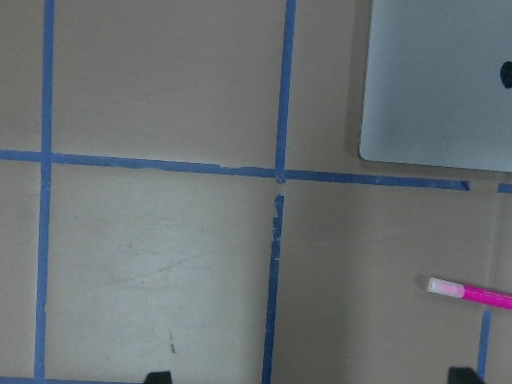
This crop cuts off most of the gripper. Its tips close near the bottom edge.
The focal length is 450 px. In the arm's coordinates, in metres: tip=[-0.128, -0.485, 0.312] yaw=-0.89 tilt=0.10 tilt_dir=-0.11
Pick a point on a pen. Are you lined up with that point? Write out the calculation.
Pen: at (485, 297)
Going straight down, the gripper lands at: (265, 258)
Gap right in the image ≈ 0.240 m
Gap up in the image ≈ -0.047 m
Image right, in the arm's axes = (cos(yaw), sin(yaw)) = (cos(-0.89), sin(-0.89)) = (0.629, -0.777)
Image up, in the arm's axes = (-sin(yaw), cos(yaw)) = (0.777, 0.629)
Move = gap right · image right + gap up · image up = 0.240 · (0.629, -0.777) + (-0.047) · (0.777, 0.629) = (0.114, -0.216) m
New position = tip + move = (-0.128, -0.485) + (0.114, -0.216) = (-0.014, -0.701) m
Distance to move = √(0.114² + (-0.216)²) = 0.244 m
Lined up (within 0.02 m)? 0.244 ≥ 0.02, so no
